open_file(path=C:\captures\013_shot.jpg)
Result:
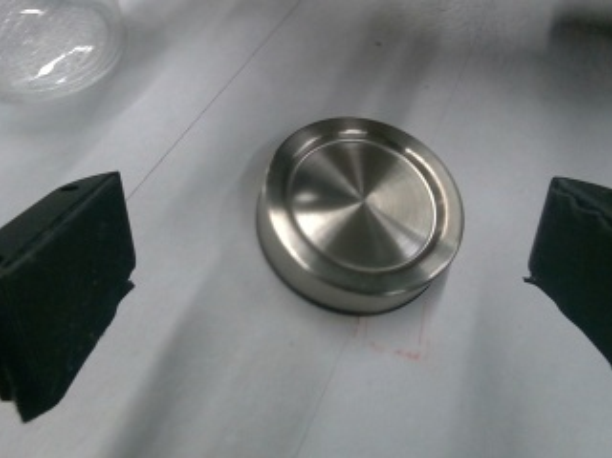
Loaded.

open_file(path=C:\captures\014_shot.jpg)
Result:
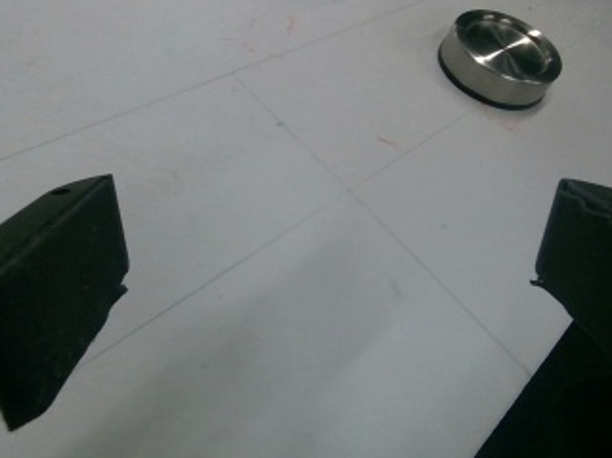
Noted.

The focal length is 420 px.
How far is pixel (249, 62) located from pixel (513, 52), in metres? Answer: My estimate is 0.165 meters.
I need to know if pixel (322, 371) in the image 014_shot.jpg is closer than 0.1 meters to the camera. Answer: Nope
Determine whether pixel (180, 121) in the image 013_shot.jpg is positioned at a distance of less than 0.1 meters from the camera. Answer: Nope
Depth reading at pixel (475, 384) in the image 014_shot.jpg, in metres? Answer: 0.159 meters, roughly.
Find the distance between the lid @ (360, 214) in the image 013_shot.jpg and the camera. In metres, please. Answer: Somewhere near 0.144 meters.
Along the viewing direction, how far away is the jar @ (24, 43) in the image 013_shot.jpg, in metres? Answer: It's roughly 0.174 meters from the lens.
